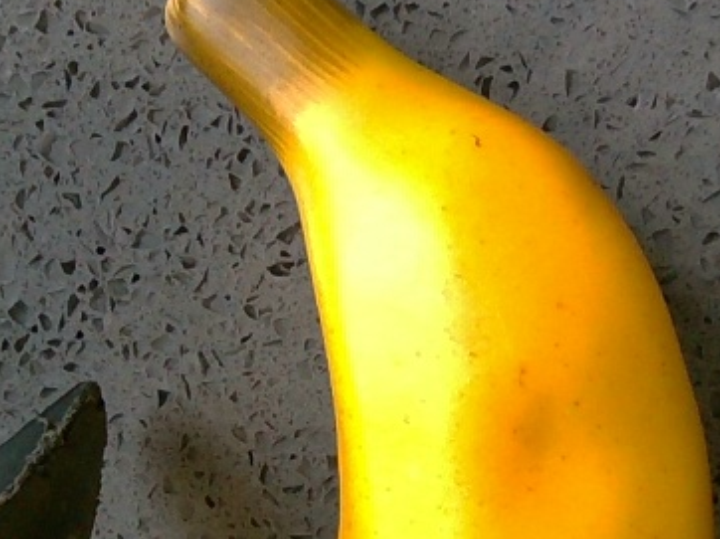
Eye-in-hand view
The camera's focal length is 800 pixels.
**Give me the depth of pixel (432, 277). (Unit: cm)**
about 7.7 cm

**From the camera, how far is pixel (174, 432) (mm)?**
about 110 mm

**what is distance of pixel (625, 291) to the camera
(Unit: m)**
about 0.075 m

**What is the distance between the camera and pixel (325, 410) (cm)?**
about 10.9 cm

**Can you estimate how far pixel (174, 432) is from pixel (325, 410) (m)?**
about 0.021 m

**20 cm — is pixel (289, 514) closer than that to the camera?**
yes

